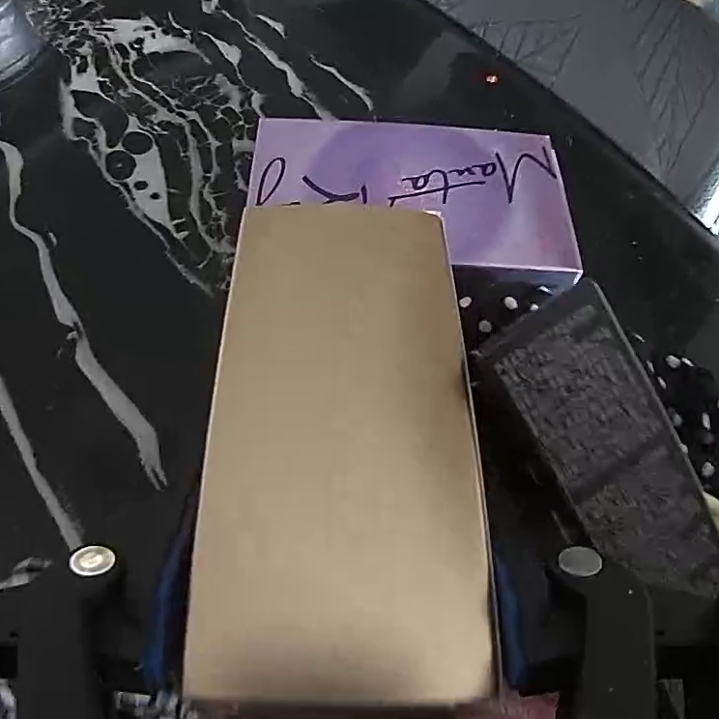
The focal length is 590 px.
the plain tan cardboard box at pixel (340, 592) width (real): 4.4 cm
